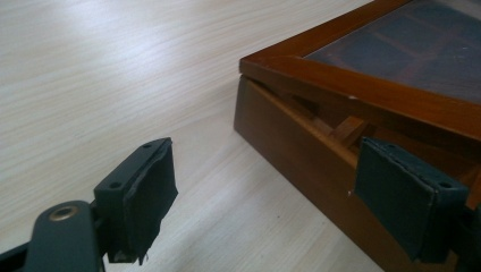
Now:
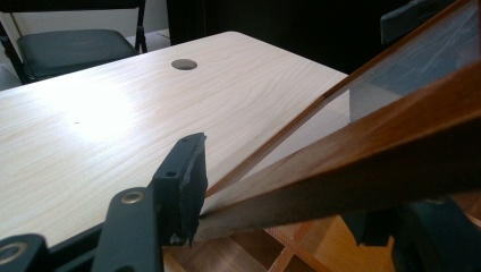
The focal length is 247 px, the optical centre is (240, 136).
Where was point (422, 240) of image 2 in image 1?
on the gripper
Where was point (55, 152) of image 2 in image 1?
[121, 18]
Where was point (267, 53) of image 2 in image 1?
out of view
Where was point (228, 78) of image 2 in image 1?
out of view
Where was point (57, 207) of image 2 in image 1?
[128, 60]
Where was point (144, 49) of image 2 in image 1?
out of view
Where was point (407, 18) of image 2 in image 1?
moved
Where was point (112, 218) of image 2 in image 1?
on the gripper
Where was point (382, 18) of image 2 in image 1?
moved
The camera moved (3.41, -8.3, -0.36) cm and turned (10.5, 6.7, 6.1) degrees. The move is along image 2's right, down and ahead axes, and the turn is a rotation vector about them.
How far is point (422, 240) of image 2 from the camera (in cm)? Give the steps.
In image 1: it moves with the camera, so can't triangulate
Depth ~ 5.5 cm
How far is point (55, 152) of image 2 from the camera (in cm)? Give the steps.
In image 1: (121, 18)
Lens distortion: small
Corrected for the turn = (121, 18) rotated by (-10.5, -6.7, -6.1) degrees = (83, 78)
Parallax in y = 78 - 152 = -74 px
Pixels from centre = 78 - 136 = -58 px
Depth = (focal length * move down - pixels from centre * move ahead) / parallax = (247 * (-8.3) - (-58) * (-0.36)) / (-74) = (-2050.1 - 20.88) / (-74) = -2070.98 / (-74) = 28.0 cm
